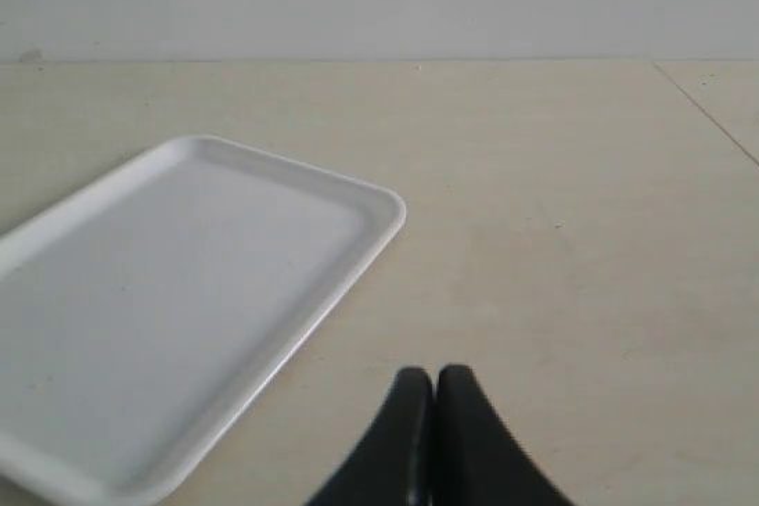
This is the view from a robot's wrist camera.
The side of the gripper that the tray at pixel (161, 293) is on is the left.
Ignoring sideways offset, the tray is ahead of the fingertips along the gripper's axis by 23.9 cm.
